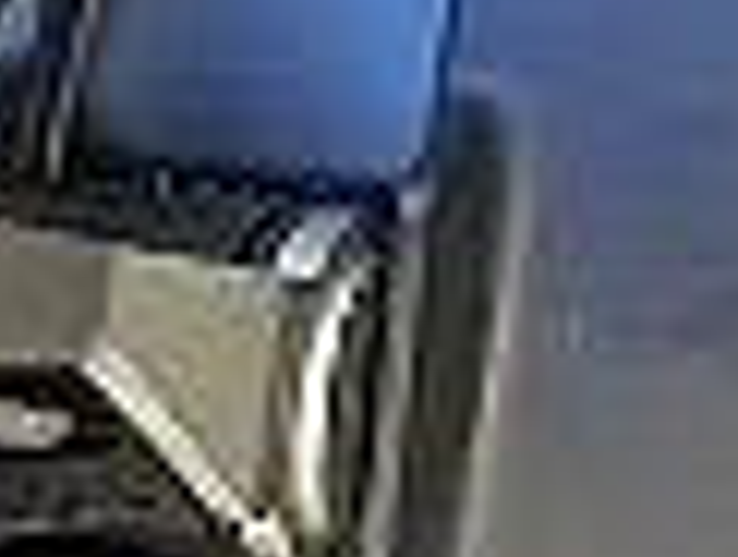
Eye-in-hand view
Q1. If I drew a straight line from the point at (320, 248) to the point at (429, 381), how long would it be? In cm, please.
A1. Roughly 6.9 centimetres.

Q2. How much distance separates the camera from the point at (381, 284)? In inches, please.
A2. Roughly 15.5 inches.

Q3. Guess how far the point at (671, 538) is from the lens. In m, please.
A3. Roughly 0.392 metres.

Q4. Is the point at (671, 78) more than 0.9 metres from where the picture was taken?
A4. No.

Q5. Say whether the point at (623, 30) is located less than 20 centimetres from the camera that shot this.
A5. No.

